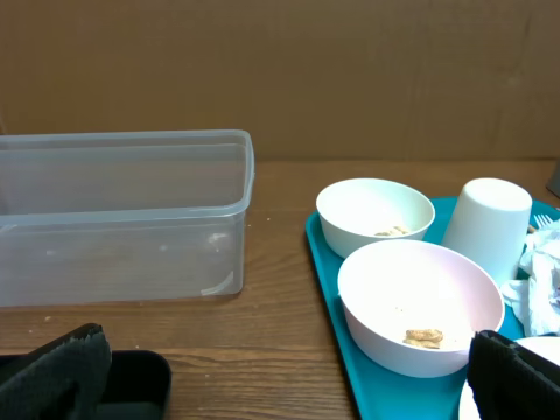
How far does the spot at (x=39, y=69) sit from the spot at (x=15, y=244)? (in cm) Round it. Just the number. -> 37
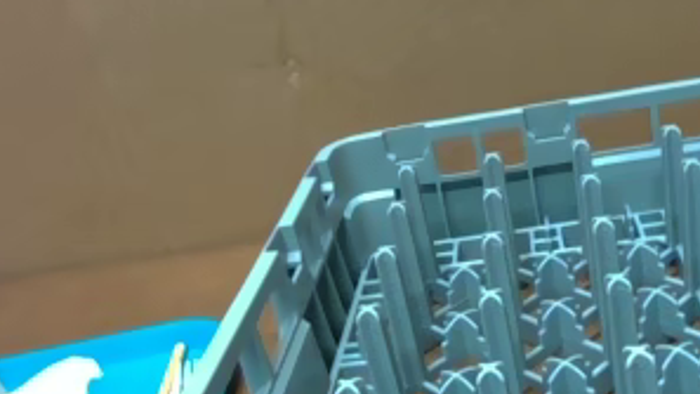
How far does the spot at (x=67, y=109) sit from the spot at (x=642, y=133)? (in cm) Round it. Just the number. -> 45
